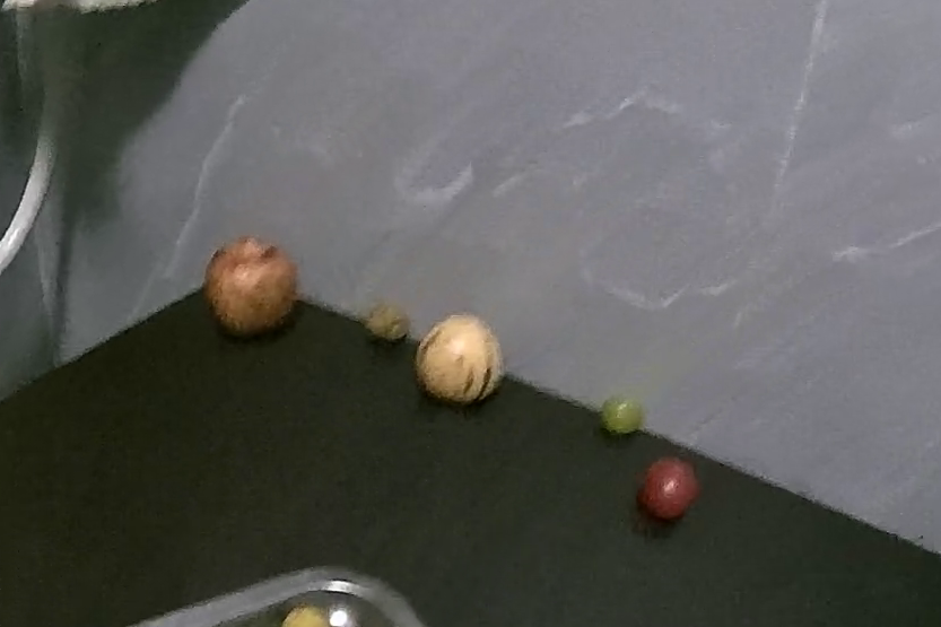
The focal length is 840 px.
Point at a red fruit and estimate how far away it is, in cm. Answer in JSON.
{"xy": [668, 486], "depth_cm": 43.1}
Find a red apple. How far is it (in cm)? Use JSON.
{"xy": [249, 284], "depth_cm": 51.7}
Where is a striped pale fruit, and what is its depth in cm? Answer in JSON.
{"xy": [460, 357], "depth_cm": 48.6}
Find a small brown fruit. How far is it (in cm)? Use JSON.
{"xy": [386, 321], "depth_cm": 54.8}
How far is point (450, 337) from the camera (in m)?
0.490
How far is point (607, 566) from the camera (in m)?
0.412
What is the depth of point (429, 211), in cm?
51.6
